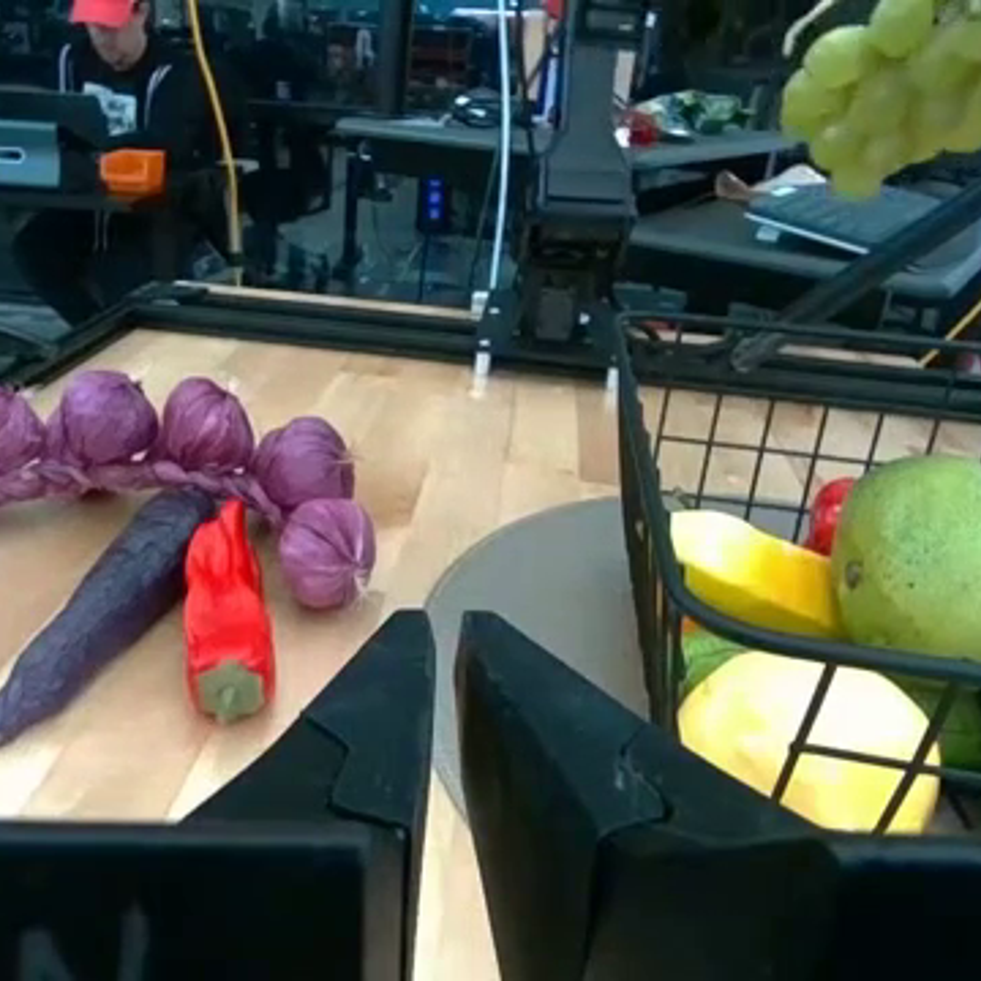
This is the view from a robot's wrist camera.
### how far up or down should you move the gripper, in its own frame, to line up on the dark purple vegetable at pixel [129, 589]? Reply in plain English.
Go 4.8 inches down.

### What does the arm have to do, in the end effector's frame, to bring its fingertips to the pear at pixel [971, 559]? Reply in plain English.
Move the gripper 7.3 inches right, 2.4 inches down and 6.4 inches forward.

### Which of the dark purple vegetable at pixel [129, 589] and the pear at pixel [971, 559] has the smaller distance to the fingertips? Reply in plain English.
Looks like the pear.

